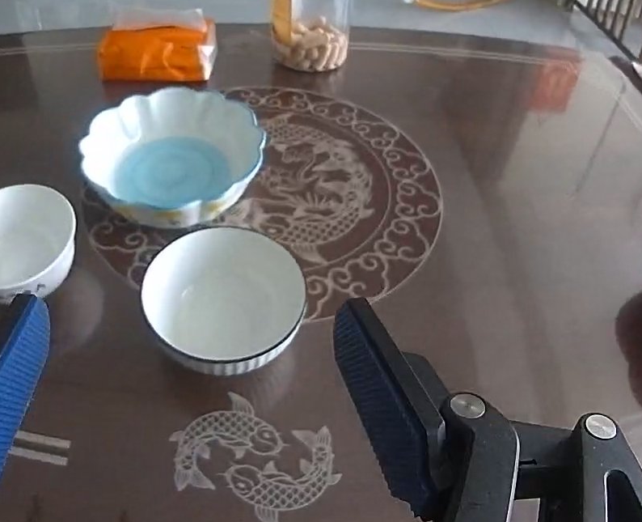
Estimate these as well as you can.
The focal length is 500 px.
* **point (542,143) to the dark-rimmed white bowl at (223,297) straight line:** 0.45 metres
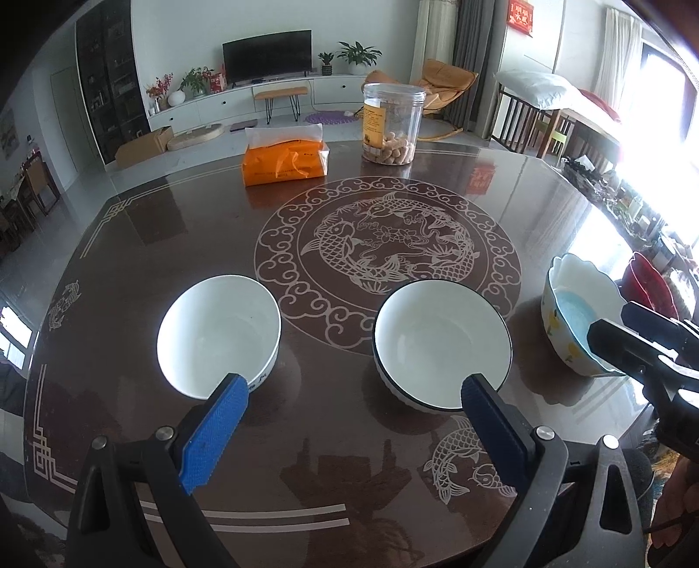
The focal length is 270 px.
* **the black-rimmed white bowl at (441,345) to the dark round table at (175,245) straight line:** 0.38 metres
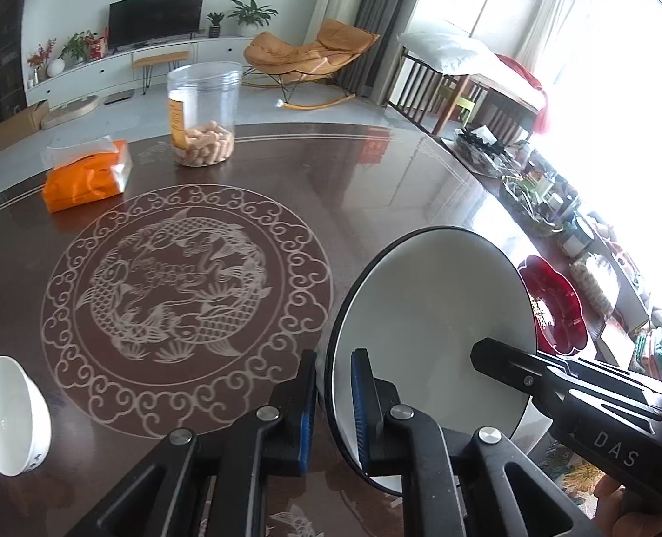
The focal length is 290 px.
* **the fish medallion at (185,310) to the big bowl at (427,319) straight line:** 0.24 metres
